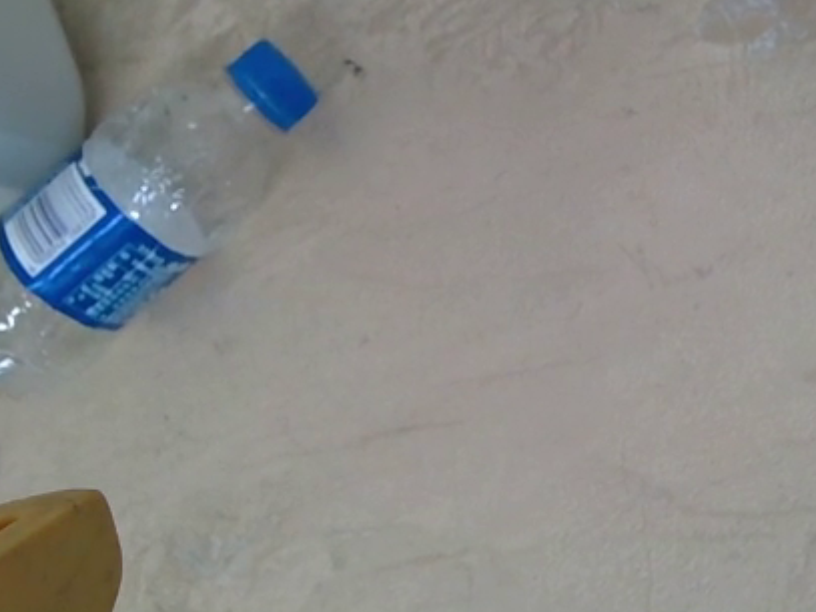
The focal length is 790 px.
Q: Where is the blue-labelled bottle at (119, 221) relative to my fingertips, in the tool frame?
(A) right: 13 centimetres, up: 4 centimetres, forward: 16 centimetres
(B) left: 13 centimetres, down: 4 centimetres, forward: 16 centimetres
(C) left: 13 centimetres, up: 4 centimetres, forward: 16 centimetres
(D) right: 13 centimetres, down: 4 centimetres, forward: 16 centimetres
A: (B)
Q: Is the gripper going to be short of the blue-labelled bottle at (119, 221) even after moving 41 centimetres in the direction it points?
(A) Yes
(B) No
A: (B)
